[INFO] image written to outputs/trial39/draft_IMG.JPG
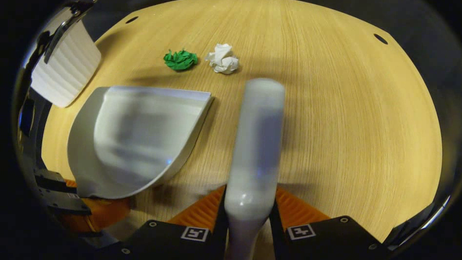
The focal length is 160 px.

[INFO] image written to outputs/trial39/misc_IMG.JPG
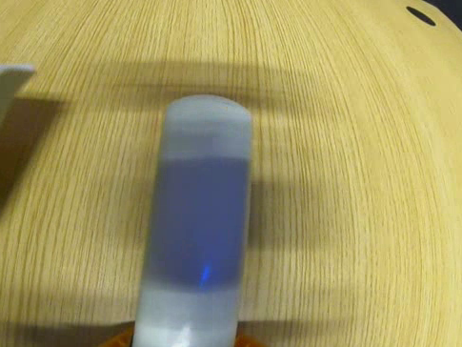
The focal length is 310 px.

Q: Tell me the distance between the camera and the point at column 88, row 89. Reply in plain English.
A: Roughly 168 mm.
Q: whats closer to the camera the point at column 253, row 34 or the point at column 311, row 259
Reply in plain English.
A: Pretty sure it's the point at column 311, row 259.
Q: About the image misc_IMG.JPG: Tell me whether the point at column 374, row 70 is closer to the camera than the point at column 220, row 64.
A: No.
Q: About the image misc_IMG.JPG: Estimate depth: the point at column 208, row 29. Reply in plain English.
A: 201 mm from the camera.
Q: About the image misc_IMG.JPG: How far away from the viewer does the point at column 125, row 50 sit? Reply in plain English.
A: Approximately 184 mm.
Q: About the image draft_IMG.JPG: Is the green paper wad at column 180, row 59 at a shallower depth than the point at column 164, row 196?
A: No.
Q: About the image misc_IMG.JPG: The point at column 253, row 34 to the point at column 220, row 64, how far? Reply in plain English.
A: It comes to 48 mm.
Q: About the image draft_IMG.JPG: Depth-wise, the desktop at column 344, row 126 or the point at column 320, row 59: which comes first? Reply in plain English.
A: I'd say the desktop at column 344, row 126.
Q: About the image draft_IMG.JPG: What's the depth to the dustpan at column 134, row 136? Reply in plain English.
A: Approximately 168 mm.
